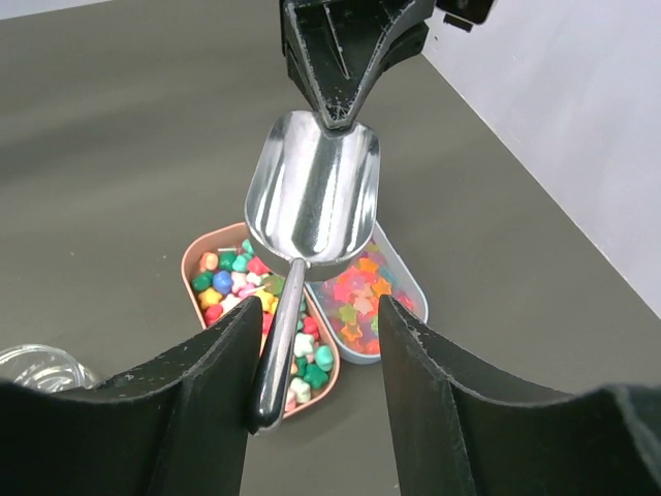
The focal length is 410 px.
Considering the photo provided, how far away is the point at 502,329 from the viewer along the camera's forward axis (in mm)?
443

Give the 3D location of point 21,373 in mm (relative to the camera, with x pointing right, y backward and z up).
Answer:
(-275, -355, -108)

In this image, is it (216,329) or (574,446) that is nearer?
(574,446)

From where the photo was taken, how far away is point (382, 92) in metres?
0.60

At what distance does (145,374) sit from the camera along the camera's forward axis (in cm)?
8.0

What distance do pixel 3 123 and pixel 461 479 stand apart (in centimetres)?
62.3

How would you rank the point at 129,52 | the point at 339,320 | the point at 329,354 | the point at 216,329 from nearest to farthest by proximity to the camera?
the point at 216,329, the point at 329,354, the point at 339,320, the point at 129,52

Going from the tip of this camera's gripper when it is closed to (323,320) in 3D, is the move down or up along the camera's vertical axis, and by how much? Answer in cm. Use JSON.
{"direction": "down", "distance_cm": 4.5}

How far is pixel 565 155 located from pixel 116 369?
56.3 centimetres

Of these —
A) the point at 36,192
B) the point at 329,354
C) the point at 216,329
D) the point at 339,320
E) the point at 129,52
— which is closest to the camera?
the point at 216,329

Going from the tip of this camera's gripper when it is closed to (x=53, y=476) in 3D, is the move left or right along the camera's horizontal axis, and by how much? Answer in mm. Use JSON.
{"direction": "left", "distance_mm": 23}

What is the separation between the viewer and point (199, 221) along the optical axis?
45.6 centimetres

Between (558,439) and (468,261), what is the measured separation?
1.507ft

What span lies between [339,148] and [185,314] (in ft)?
0.89

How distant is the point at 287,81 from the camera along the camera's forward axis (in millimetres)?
580

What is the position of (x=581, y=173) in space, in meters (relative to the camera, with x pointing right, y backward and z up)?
(0.312, -0.496, 0.097)

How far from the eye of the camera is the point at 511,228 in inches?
20.06

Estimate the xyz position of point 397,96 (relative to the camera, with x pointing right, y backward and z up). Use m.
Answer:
(0.098, -0.595, 0.228)

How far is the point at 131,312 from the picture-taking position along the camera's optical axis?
40.0 centimetres

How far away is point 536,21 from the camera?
47.2 centimetres

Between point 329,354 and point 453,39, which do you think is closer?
point 329,354

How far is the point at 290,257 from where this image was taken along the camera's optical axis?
0.553 feet

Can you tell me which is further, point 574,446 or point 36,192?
point 36,192

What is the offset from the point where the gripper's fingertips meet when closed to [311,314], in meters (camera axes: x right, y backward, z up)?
(-0.015, -0.243, -0.041)

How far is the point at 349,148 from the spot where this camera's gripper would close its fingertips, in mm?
101

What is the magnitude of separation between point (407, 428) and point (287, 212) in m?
0.11

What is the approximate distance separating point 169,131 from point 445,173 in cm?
36.1
